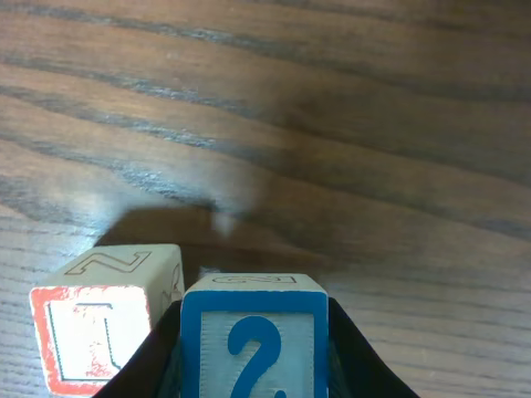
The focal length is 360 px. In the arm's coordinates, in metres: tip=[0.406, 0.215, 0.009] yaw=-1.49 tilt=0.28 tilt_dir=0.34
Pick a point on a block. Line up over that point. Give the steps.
Block: at (254, 331)
Where the gripper would land: (247, 329)
Error right in the picture: about 0.003 m
Error up in the picture: about 0.009 m
Picture right, in the arm's axes = (cos(yaw), sin(yaw)) = (cos(-1.49), sin(-1.49)) = (0.081, -0.997)
Picture up, in the arm's axes = (-sin(yaw), cos(yaw)) = (0.997, 0.081)
Move = error right * picture right + error up * picture up = 0.003 * (0.081, -0.997) + 0.009 * (0.997, 0.081) = (0.009, -0.002) m
New position = tip + move = (0.406, 0.215) + (0.009, -0.002) = (0.415, 0.213) m
Length of the move = sqrt(0.009^2 + (-0.002)^2) = 0.009 m
Already lined up (within 0.02 m)? 0.009 < 0.02, so yes
